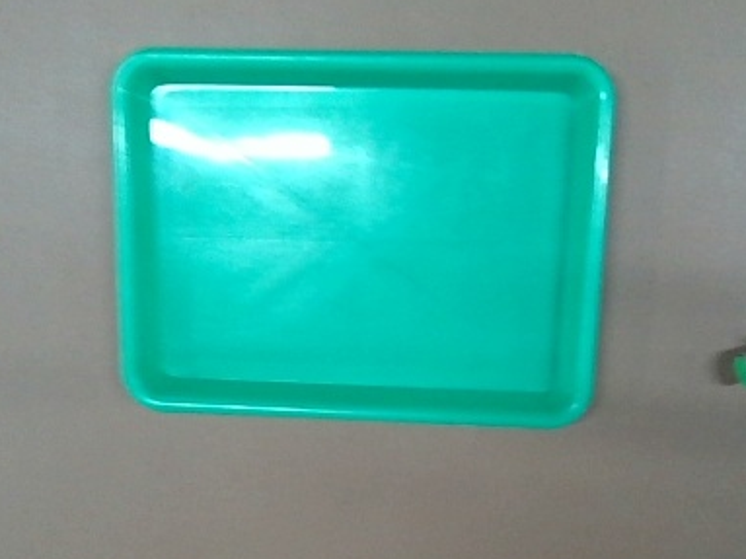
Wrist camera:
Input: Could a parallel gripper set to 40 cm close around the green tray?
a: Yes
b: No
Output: a
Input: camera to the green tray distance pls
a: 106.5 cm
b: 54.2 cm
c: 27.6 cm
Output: b
